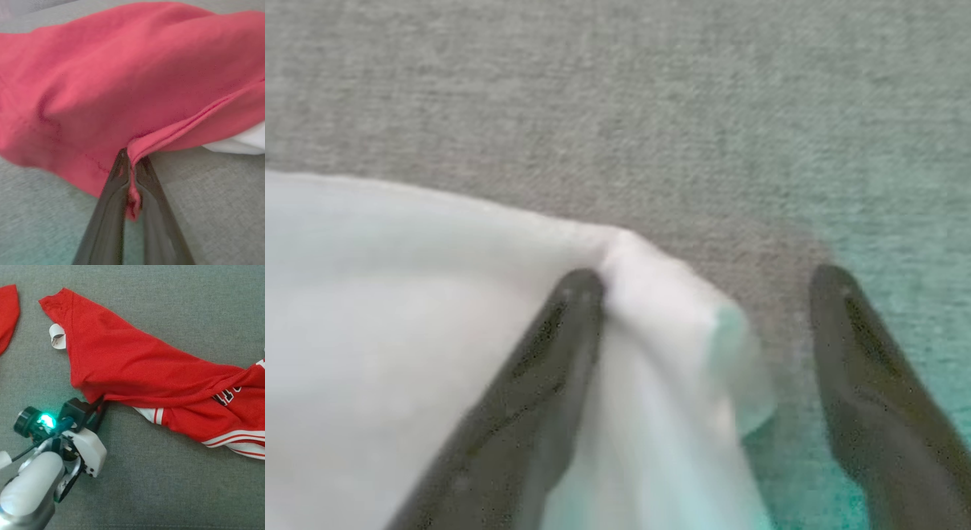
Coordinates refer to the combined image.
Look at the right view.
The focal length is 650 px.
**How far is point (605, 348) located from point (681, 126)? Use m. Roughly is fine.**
0.04 metres

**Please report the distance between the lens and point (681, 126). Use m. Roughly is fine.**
0.10 metres

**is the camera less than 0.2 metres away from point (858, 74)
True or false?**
true

